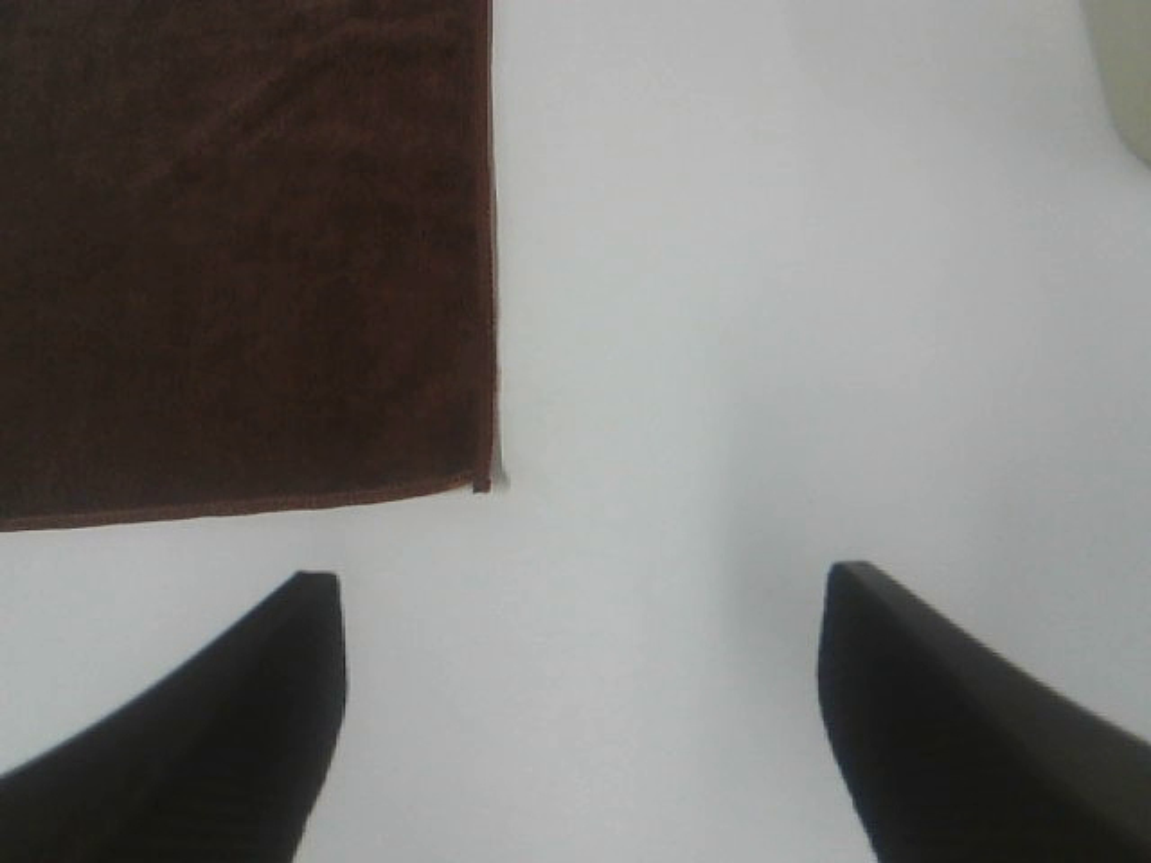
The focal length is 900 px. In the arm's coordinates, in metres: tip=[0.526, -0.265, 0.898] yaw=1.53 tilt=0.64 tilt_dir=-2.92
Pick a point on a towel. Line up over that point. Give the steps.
Towel: pixel (252, 252)
Spot straight below the gripper: (662, 631)
Gap right in the picture ≈ -0.147 m
Gap up in the picture ≈ 0.134 m
Picture right, in the arm's axes = (cos(yaw), sin(yaw)) = (cos(1.53), sin(1.53)) = (0.041, 0.999)
Picture up, in the arm's axes = (-sin(yaw), cos(yaw)) = (-0.999, 0.041)
Move = gap right × picture right + gap up × picture up = -0.147 × (0.041, 0.999) + 0.134 × (-0.999, 0.041) = (-0.140, -0.141) m
Target = tip + move = (0.526, -0.265) + (-0.140, -0.141) = (0.386, -0.406) m
Length of the move = √((-0.140)² + (-0.141)²) = 0.199 m
Lined up to begin with (within 0.02 m)? 0.199 ≥ 0.02, so no
